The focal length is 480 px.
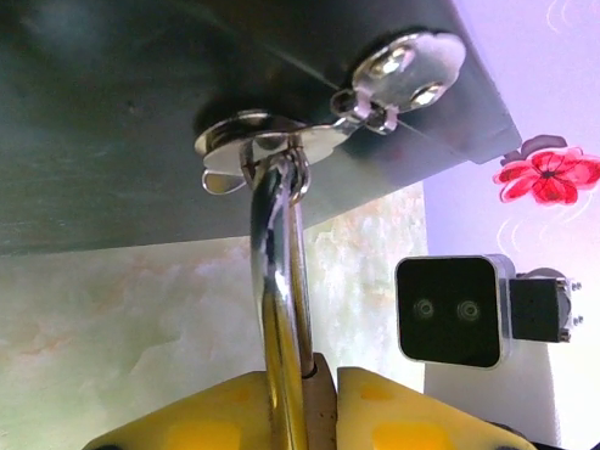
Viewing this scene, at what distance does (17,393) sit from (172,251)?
73 millimetres

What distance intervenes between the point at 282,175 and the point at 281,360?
2.6cm

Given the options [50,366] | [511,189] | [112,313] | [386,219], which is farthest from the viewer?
[511,189]

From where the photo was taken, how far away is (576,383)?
21.13 inches

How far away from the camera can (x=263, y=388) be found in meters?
0.08

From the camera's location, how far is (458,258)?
0.602 feet

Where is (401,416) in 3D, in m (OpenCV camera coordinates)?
(0.015, 0.029, 0.072)

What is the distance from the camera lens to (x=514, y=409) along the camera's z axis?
0.588 feet

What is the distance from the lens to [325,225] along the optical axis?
31.7 centimetres

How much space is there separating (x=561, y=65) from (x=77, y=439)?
62.4 cm

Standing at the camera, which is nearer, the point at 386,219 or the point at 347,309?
the point at 347,309

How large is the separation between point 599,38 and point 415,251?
1.106ft

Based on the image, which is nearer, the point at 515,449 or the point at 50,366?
the point at 515,449

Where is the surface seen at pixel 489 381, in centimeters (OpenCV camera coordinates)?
(7.3, 6.0, 18.3)

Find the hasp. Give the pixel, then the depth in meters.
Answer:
(279, 139), 0.071 meters

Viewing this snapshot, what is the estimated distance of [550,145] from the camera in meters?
0.56

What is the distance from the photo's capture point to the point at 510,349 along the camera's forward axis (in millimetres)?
177

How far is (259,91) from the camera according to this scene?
6.3 cm
